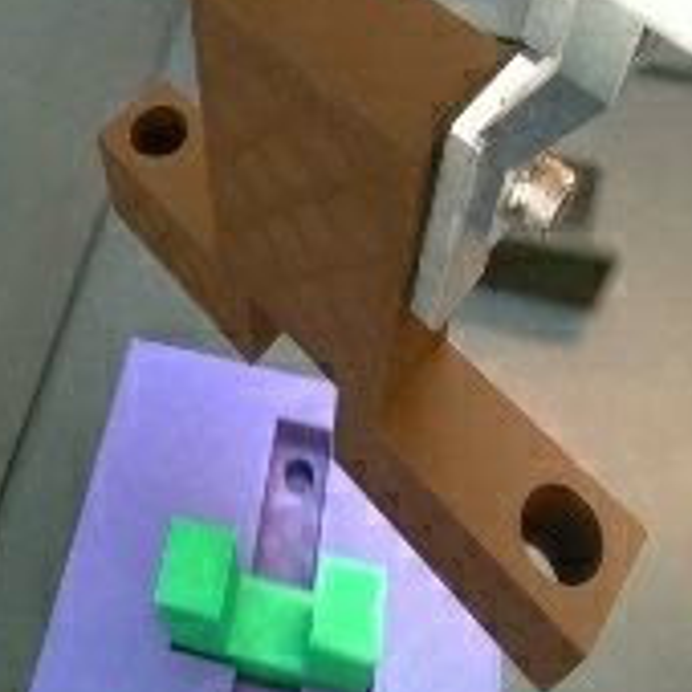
**Question:** Say which is nearer to the lens: the spot at x=612, y=128 or the spot at x=83, y=262. Answer in a sentence.
**Answer:** Out of the spot at x=612, y=128 and the spot at x=83, y=262, closest to the camera is the spot at x=83, y=262.

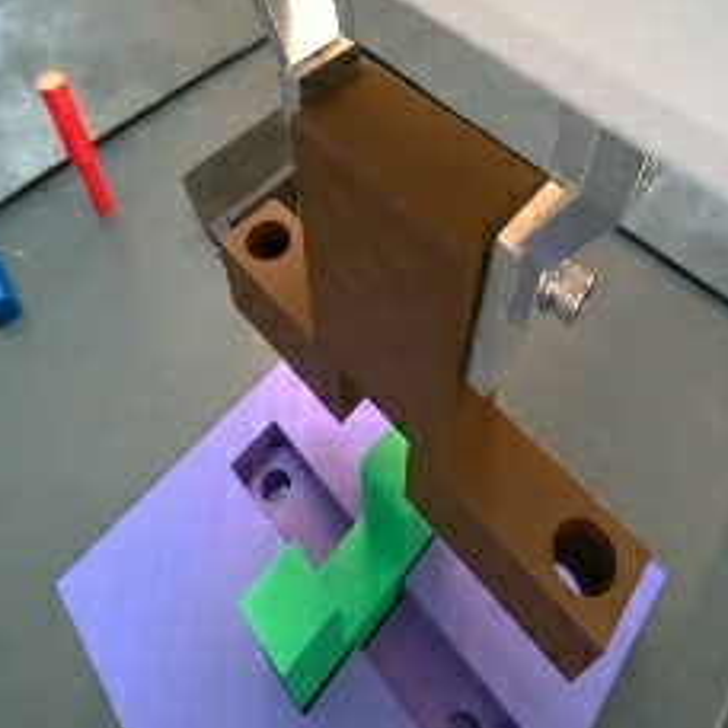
**Question:** Say which is nearer to the lens: the spot at x=486, y=241 or the spot at x=646, y=458. Answer in a sentence.
**Answer:** Out of the spot at x=486, y=241 and the spot at x=646, y=458, closest to the camera is the spot at x=486, y=241.

